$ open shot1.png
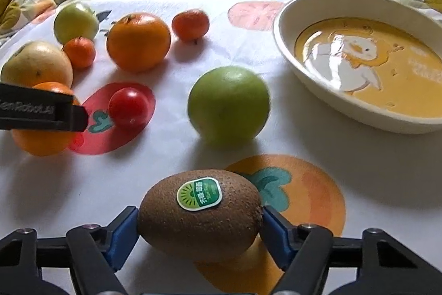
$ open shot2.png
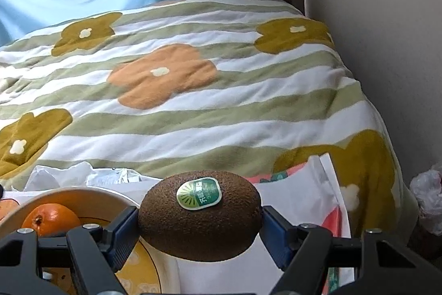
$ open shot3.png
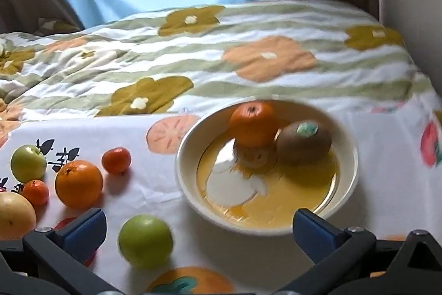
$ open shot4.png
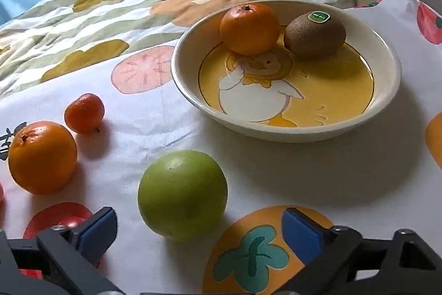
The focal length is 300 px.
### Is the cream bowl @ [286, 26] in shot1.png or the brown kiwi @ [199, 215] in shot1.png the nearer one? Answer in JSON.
{"answer": "brown kiwi"}

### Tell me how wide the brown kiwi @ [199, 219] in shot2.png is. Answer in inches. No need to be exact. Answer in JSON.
{"answer_in": 2}

